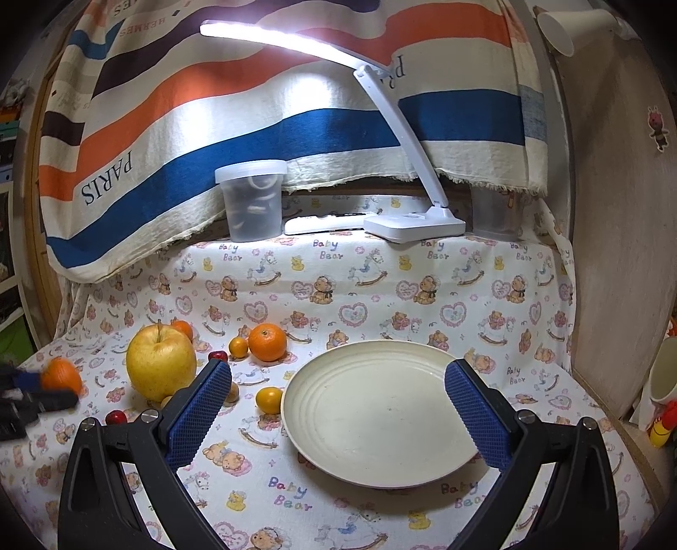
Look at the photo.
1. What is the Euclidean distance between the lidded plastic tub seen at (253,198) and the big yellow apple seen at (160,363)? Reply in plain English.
My estimate is 22.9 cm.
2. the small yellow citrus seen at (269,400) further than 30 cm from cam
no
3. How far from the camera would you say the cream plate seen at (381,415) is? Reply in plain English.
I'd say 22.1 cm.
